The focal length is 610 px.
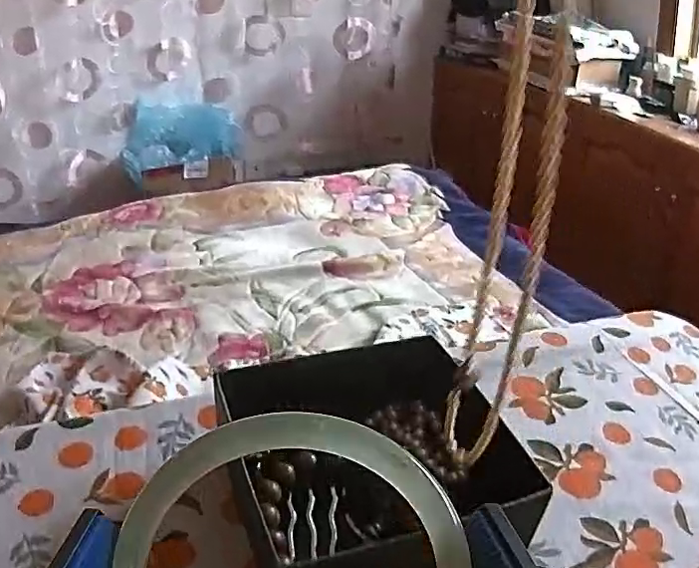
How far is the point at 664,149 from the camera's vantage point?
1.42m

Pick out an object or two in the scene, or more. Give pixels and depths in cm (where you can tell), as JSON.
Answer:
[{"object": "orange-print cloth", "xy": [692, 478], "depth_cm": 33.5}, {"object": "floral quilt", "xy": [115, 299], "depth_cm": 103.8}, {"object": "circle-patterned sheer curtain", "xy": [55, 10], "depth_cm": 164.2}, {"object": "long cream-coloured beaded necklace", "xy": [543, 179]}]

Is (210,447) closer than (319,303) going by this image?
Yes

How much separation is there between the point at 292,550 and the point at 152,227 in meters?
1.12

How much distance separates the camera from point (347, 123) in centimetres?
220.6

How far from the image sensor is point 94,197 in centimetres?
196.8

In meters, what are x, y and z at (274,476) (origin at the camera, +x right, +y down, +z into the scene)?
(-0.037, 0.097, 0.297)

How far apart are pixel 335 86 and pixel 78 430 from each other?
6.426 ft

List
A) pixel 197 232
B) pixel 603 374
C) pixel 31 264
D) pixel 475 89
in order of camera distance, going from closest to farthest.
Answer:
pixel 603 374 < pixel 31 264 < pixel 197 232 < pixel 475 89

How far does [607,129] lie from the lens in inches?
62.51

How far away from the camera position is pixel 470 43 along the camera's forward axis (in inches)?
84.06

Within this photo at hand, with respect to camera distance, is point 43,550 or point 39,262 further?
point 39,262

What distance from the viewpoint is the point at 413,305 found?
105.3 centimetres

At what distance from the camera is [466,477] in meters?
0.31

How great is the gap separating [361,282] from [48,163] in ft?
4.34

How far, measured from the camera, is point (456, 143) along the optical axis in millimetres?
2274

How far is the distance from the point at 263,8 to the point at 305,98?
35.9cm

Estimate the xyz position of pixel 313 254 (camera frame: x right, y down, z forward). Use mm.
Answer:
(-72, -59, 1222)
